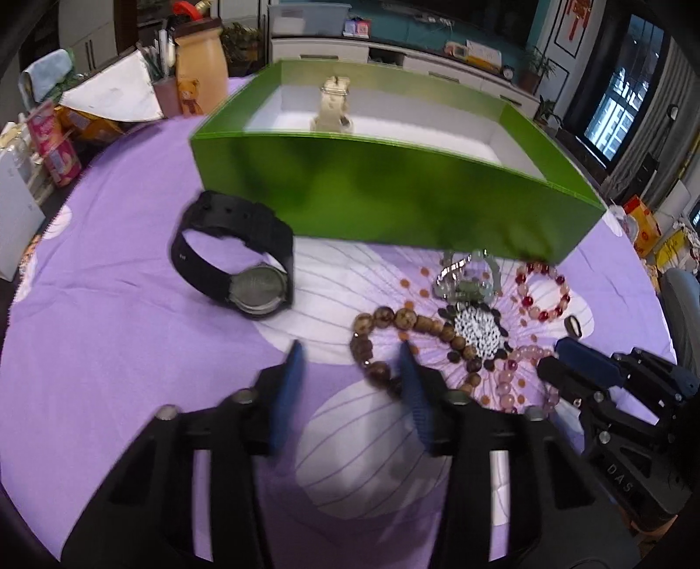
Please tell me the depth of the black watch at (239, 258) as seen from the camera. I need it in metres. 0.154m
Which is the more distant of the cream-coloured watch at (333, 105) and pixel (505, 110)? pixel (505, 110)
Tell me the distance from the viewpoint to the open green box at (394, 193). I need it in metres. 0.136m
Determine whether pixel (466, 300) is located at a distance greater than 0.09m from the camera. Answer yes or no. yes
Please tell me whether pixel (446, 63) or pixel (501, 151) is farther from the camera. pixel (446, 63)
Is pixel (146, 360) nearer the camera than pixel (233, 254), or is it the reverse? pixel (146, 360)
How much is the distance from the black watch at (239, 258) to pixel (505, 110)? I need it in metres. 0.336m
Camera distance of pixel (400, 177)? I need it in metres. 0.127m
